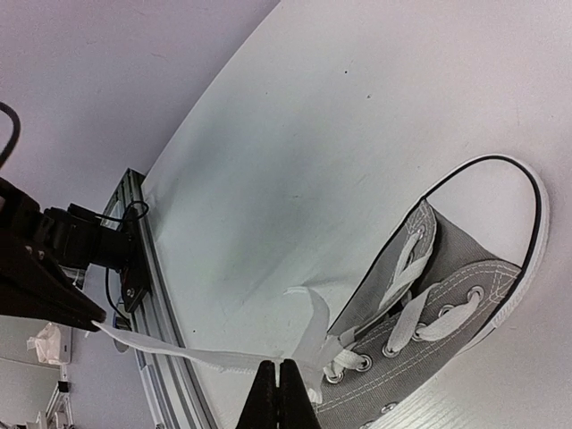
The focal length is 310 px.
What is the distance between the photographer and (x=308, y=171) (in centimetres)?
28.7

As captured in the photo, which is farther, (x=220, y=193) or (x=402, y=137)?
(x=220, y=193)

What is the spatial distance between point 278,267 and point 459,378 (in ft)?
0.574

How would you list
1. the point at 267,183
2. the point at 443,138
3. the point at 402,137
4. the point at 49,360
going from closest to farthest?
1. the point at 443,138
2. the point at 402,137
3. the point at 267,183
4. the point at 49,360

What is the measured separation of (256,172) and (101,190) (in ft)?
1.391

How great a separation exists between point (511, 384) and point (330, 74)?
327mm

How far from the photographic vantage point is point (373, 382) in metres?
0.135

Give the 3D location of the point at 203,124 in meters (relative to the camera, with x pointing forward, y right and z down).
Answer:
(0.474, -0.123, -0.146)

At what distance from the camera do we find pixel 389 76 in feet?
0.851

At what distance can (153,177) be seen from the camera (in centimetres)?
54.2

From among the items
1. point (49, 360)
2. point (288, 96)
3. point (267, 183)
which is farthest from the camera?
point (49, 360)

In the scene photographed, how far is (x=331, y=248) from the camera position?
0.244 metres

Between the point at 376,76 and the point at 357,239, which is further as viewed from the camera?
the point at 376,76

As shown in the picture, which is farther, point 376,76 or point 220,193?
point 220,193

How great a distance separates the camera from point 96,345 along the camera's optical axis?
485 millimetres

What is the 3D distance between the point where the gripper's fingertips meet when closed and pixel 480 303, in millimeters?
100

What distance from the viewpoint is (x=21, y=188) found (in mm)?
480

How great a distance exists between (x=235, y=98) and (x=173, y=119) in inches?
7.18

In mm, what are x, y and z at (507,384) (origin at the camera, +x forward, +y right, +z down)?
(127, 133, 99)

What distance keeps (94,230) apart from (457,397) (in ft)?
1.502

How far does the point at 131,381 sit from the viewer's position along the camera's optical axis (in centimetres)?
36.3

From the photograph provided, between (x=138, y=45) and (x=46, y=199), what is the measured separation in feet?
1.220

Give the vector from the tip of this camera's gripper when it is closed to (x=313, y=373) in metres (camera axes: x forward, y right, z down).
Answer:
(0.055, 0.016, 0.033)

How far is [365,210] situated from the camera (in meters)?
0.234

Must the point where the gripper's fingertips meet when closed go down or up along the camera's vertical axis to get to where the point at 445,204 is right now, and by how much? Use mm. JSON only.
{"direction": "up", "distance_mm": 57}

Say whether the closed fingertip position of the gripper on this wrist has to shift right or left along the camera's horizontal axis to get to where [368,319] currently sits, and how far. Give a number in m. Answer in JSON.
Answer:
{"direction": "right", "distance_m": 0.044}

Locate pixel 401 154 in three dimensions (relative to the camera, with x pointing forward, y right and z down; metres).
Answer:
(0.228, 0.097, -0.048)
